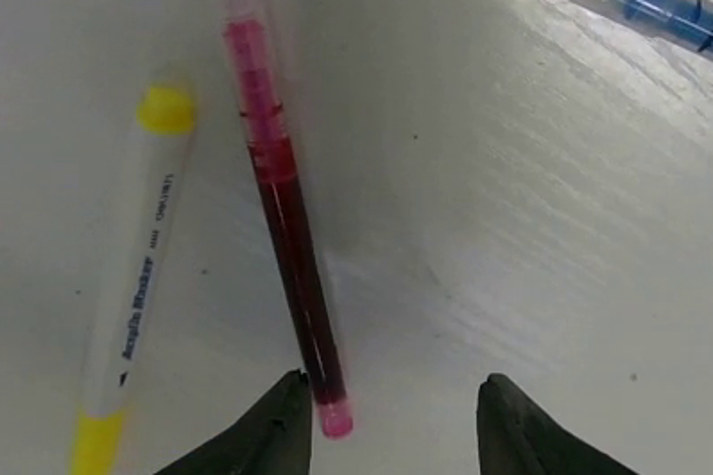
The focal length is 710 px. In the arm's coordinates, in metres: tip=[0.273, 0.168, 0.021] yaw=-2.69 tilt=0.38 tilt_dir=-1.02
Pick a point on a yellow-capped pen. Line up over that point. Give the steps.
Yellow-capped pen: at (146, 192)
Where the gripper would land: (400, 299)
Offset right in the picture: about -0.060 m
Offset up in the picture: about 0.030 m
Picture right, in the arm's axes = (cos(yaw), sin(yaw)) = (cos(-2.69), sin(-2.69)) = (-0.900, -0.436)
Picture up, in the arm's axes = (-sin(yaw), cos(yaw)) = (0.436, -0.900)
Move = offset right * picture right + offset up * picture up = -0.060 * (-0.900, -0.436) + 0.030 * (0.436, -0.900) = (0.067, -0.001) m
New position = tip + move = (0.273, 0.168) + (0.067, -0.001) = (0.340, 0.167) m
Length of the move = sqrt(0.067^2 + (-0.001)^2) = 0.067 m
Lined up before the move (within 0.02 m)? 0.067 >= 0.02, so no
